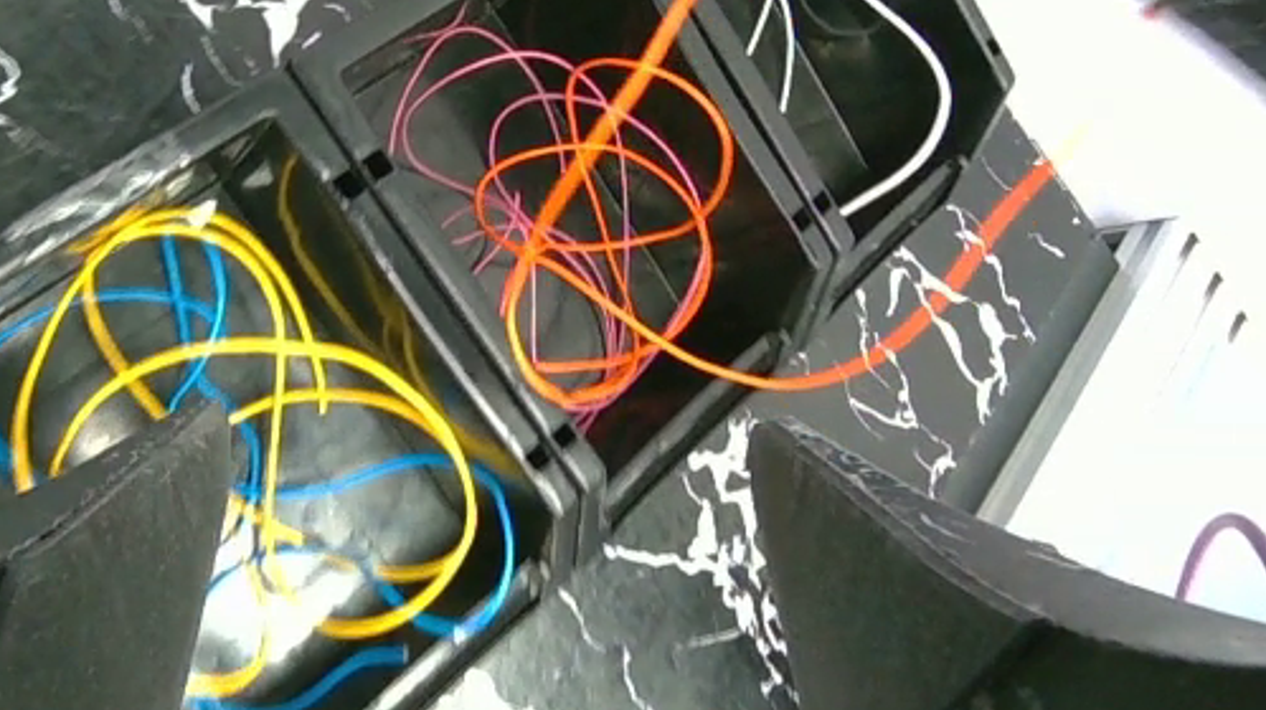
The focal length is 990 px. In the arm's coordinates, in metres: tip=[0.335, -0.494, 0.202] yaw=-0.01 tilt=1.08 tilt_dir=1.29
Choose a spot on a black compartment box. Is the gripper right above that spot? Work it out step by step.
Black compartment box: at (260, 155)
Going straight down, the gripper lands at: (240, 447)
Gap right in the picture ≈ -0.011 m (as if seen from straight overhead; perspective puts the point's pixel right of the landing spot)
Gap up in the picture ≈ 0.078 m
Picture right, in the arm's axes = (cos(yaw), sin(yaw)) = (cos(-0.01), sin(-0.01)) = (1.000, -0.010)
Picture up, in the arm's axes = (-sin(yaw), cos(yaw)) = (0.010, 1.000)
Move = gap right · picture right + gap up · picture up = -0.011 · (1.000, -0.010) + 0.078 · (0.010, 1.000) = (-0.010, 0.078) m
New position = tip + move = (0.335, -0.494) + (-0.010, 0.078) = (0.325, -0.416) m
Distance to move = √((-0.010)² + 0.078²) = 0.079 m
Lined up (within 0.02 m)? 0.079 ≥ 0.02, so no
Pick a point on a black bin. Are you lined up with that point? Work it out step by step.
Black bin: at (863, 100)
Going straight down, the gripper lands at: (240, 447)
Gap right in the picture ≈ 0.248 m
Gap up in the picture ≈ 0.149 m
Picture right, in the arm's axes = (cos(yaw), sin(yaw)) = (cos(-0.01), sin(-0.01)) = (1.000, -0.010)
Picture up, in the arm's axes = (-sin(yaw), cos(yaw)) = (0.010, 1.000)
Move = gap right · picture right + gap up · picture up = 0.248 · (1.000, -0.010) + 0.149 · (0.010, 1.000) = (0.249, 0.147) m
New position = tip + move = (0.335, -0.494) + (0.249, 0.147) = (0.584, -0.347) m
Distance to move = √(0.249² + 0.147²) = 0.289 m
Lined up (within 0.02 m)? 0.289 ≥ 0.02, so no
